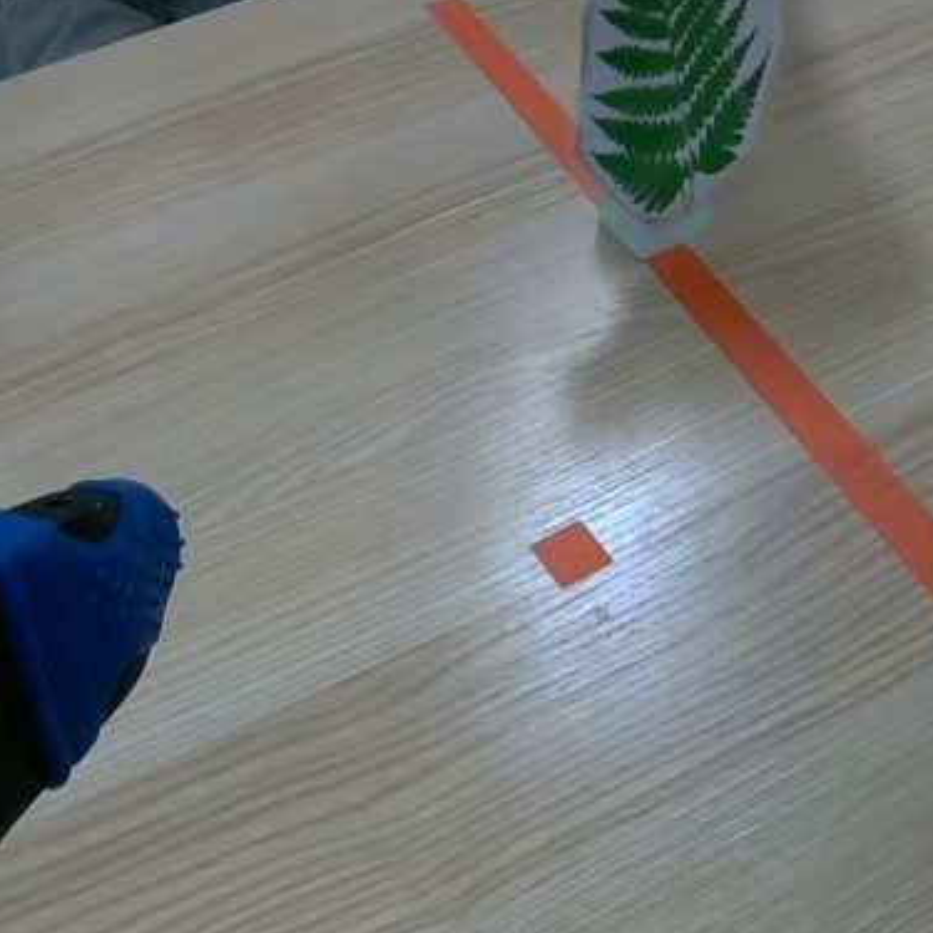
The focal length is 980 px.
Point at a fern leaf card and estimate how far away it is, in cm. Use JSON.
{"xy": [682, 28], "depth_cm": 31.2}
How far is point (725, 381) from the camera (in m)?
0.348
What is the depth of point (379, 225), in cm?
40.7
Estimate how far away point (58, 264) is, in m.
0.413
